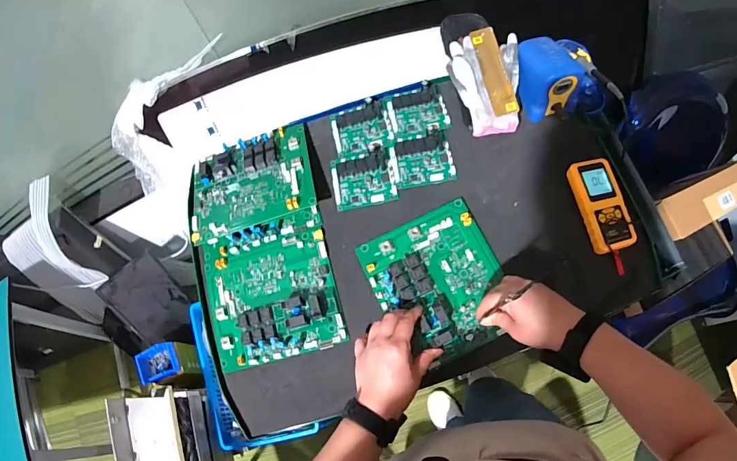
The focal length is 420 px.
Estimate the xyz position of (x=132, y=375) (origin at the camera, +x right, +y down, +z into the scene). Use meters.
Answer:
(-0.986, 0.559, 1.444)

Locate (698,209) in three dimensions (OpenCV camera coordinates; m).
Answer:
(0.613, -0.048, 0.611)

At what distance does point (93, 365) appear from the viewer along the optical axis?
1552mm

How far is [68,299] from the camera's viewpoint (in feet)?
3.91

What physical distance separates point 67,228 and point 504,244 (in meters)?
1.23

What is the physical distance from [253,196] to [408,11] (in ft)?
1.99

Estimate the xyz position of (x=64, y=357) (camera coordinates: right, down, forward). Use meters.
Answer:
(-1.346, 0.508, 1.411)

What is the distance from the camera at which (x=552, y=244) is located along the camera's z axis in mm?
571

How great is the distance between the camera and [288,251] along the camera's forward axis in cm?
62.1

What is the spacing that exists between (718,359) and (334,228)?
1664mm

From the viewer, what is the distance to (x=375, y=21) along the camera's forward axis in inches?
35.21

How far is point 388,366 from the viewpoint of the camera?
462 millimetres

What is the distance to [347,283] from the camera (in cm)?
58.9

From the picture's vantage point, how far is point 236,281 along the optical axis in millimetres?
616

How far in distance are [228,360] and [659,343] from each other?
127.1 cm

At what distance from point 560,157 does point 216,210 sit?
541 millimetres

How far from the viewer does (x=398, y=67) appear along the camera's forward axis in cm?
92.3
